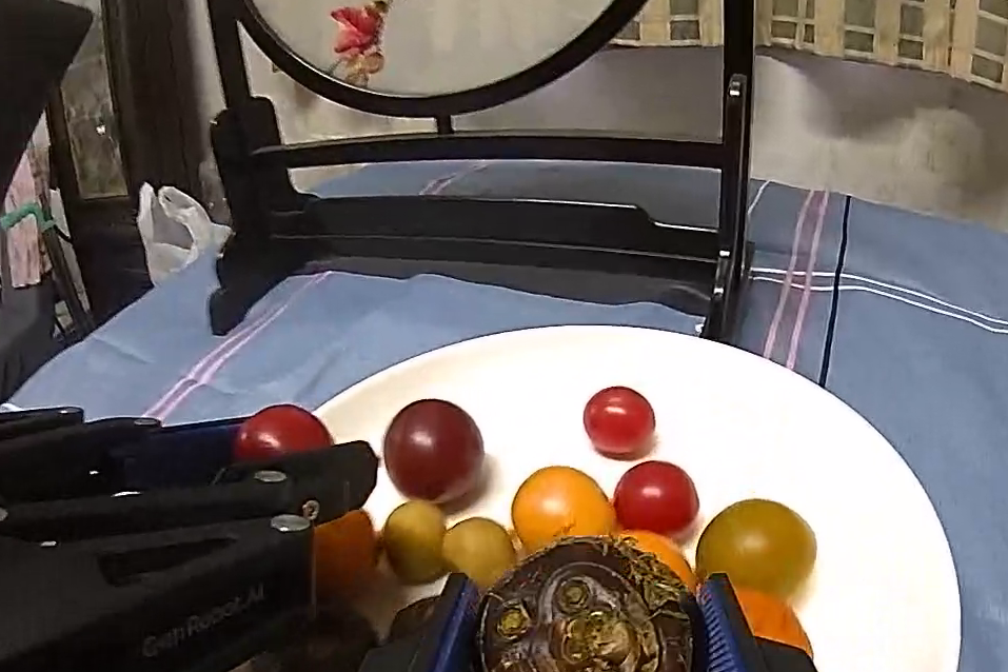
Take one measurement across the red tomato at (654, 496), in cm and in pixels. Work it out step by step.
Real size ≈ 3.0 cm
Endpoints: (615, 489), (699, 504)
Apparent size = √((699 - 615)² + (504 - 489)²) = 85 px
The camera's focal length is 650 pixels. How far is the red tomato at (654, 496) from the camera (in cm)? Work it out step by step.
Distance = focal length × real size / apparent size = 650 × 3.0 / 85 = 22.9 cm
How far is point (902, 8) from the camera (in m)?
0.677
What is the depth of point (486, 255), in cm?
39.2
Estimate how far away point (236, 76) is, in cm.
36.0
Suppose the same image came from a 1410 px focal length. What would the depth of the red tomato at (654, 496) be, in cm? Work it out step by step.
Distance = focal length × real size / apparent size = 1410 × 3.0 / 85 = 49.8 cm
